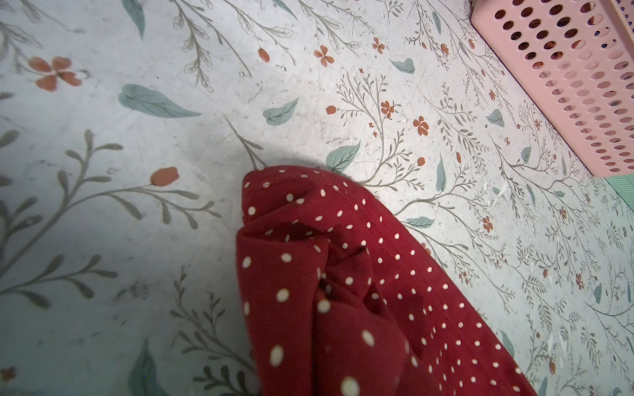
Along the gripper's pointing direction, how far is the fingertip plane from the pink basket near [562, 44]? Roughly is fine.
~20 centimeters
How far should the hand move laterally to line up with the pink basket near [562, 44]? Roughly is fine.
25 centimeters to the right
